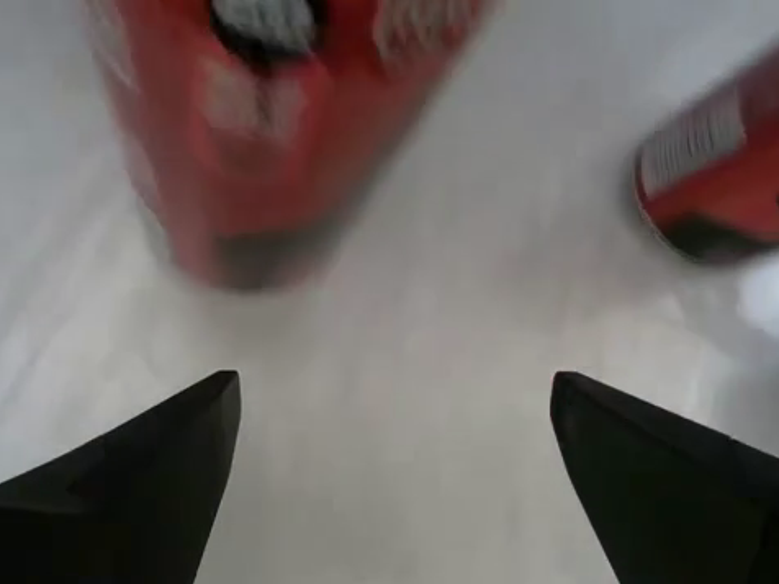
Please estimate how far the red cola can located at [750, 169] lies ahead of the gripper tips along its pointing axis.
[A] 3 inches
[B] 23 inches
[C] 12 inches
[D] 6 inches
[A]
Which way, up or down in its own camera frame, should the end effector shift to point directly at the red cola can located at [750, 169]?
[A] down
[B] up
[B]
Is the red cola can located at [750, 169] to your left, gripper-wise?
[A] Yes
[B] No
[B]
